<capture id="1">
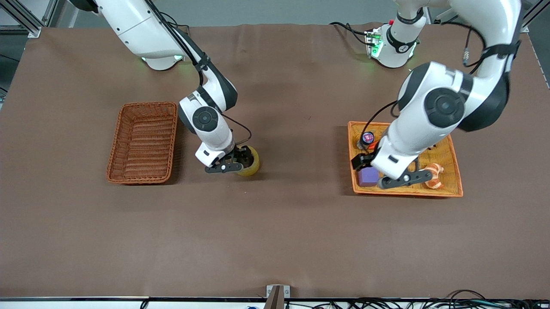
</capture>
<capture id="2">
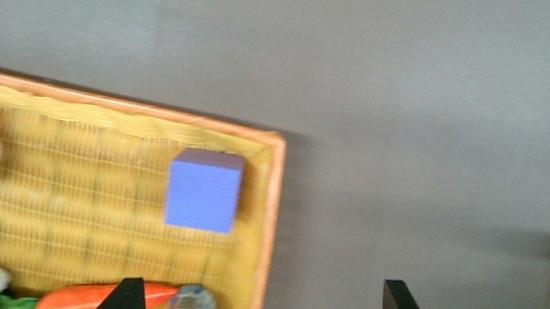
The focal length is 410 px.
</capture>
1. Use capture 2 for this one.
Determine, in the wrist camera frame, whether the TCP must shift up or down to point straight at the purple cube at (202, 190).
Up.
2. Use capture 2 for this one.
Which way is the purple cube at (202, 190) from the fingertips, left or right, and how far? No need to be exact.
66 mm left.
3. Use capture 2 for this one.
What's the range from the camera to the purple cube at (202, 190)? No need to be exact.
Roughly 357 mm.
